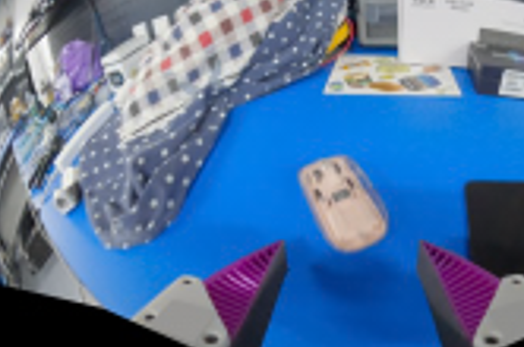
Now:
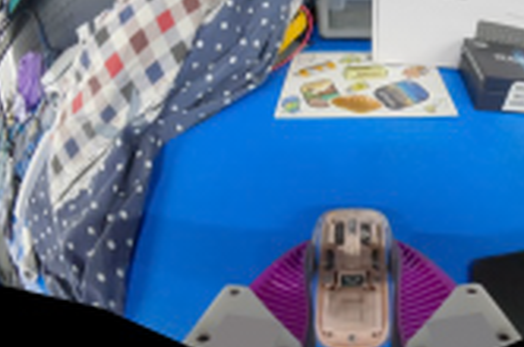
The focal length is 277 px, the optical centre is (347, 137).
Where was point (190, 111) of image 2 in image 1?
[259, 84]
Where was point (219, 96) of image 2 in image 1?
[281, 76]
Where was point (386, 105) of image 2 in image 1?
[407, 88]
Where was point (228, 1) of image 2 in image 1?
[293, 7]
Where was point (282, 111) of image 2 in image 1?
[329, 90]
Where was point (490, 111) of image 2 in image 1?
[489, 95]
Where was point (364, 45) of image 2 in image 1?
[393, 51]
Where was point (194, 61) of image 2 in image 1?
[265, 47]
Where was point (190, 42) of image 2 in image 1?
[264, 33]
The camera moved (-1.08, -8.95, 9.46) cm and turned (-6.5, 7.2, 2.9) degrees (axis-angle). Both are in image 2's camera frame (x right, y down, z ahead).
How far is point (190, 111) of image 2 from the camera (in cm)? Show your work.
In image 1: (259, 84)
Lens distortion: too large to triangulate
Depth by eye ≈ 28.9 cm
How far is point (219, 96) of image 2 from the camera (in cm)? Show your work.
In image 1: (281, 76)
Lens distortion: too large to triangulate
Depth by eye ≈ 31.0 cm
